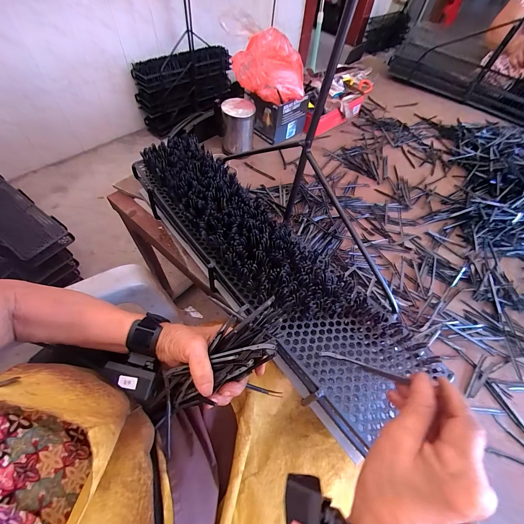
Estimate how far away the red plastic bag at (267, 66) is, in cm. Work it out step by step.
Edges: (273, 27), (273, 104)
Actual span ≈ 18.7 cm
Apparent span = 104 - 27 = 77 px
Focal length ≈ 260 px
Depth = focal length × actual span / apparent span = 260 × 18.7 / 77 = 63.1 cm
